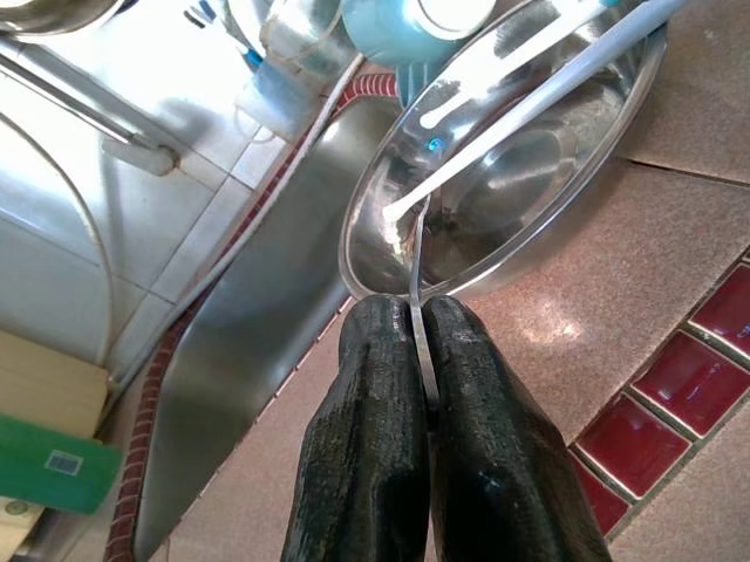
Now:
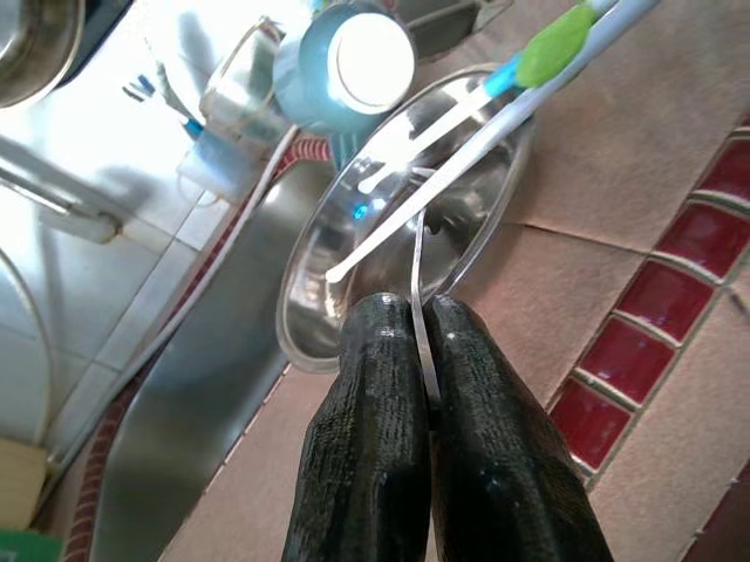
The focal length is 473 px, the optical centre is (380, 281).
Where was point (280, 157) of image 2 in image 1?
[340, 92]
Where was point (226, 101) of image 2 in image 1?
[288, 30]
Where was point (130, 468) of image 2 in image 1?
[183, 394]
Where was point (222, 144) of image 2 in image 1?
[281, 77]
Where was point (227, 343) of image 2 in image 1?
[278, 282]
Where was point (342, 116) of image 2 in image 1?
[416, 41]
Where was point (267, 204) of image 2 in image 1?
[324, 142]
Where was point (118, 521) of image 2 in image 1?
[172, 441]
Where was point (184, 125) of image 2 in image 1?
[244, 55]
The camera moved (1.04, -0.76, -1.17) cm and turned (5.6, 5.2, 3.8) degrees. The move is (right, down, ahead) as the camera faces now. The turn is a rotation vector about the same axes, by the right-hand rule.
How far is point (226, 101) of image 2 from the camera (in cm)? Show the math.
In image 1: (288, 30)
Lens distortion: small
Corrected for the turn = (288, 30) rotated by (-5.6, -5.2, -3.8) degrees = (233, 89)
Parallax in y = 89 - 101 = -12 px
Pixels from centre = 89 - 281 = -192 px
Depth = (focal length * move down - pixels from centre * move ahead) / parallax = (473 * (-0.76) - (-192) * (-1.17)) / (-12) = (-359.48 - 224.64) / (-12) = -584.12 / (-12) = 48.7 cm
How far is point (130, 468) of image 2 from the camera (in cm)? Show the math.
In image 1: (183, 394)
Lens distortion: small
Corrected for the turn = (183, 394) rotated by (-5.6, -5.2, -3.8) degrees = (134, 466)
Parallax in x = 134 - 130 = 4 px, too small to triangulate
Depth ~ 49.2 cm
